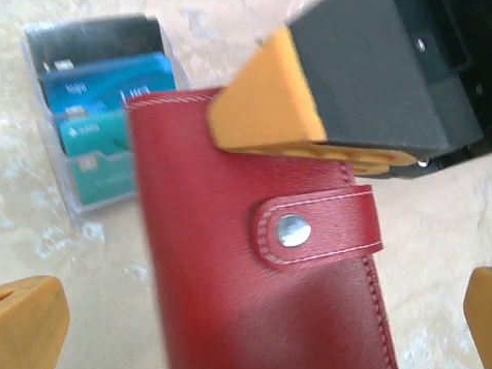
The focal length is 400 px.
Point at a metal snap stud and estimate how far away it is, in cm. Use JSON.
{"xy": [294, 229], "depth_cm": 11.8}
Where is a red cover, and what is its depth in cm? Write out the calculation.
Position in the image: (264, 315)
Edge pixels: (152, 259), (379, 228)
Apparent size = √((379 - 152)² + (259 - 228)²) = 229 px
Real size ≈ 7.1 cm
Depth = focal length · real size / apparent size = 400 · 7.1 / 229 = 12.4 cm
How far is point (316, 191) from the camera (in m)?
0.124
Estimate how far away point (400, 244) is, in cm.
32.2
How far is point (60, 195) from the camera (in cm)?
27.8
